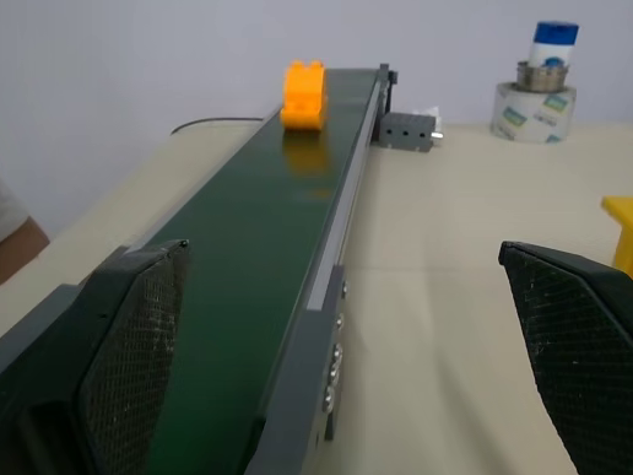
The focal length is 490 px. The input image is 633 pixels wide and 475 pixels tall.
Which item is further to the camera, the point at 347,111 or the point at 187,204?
the point at 347,111

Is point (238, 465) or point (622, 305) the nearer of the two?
point (622, 305)

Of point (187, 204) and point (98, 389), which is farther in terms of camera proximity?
point (187, 204)

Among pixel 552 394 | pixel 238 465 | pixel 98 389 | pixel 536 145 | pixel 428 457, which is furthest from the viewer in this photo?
pixel 536 145

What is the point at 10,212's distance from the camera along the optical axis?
0.693 meters

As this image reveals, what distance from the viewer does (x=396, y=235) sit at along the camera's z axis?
38.2cm

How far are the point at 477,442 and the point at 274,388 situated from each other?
0.405 feet

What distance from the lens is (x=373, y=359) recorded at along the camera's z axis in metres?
0.263

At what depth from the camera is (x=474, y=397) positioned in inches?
9.39

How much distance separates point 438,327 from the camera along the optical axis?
0.935ft

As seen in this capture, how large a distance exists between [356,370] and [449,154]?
363 millimetres

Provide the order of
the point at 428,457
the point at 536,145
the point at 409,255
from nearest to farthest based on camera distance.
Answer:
the point at 428,457
the point at 409,255
the point at 536,145

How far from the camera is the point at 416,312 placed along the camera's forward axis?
0.297 meters

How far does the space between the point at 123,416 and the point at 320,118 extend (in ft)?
1.189

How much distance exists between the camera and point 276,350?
0.512ft

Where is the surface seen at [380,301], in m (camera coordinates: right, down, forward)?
(0.040, 0.040, 0.307)

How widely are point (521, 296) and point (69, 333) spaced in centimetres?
8.2

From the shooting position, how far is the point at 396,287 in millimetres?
321

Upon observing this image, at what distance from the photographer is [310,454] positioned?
123 millimetres

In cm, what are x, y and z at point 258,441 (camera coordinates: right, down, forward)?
(-1.4, 5.0, 12.1)

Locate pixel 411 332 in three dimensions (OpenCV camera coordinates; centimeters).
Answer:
(5.4, 5.4, 28.2)

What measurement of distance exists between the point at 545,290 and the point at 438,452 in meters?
0.149

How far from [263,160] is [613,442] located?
284mm
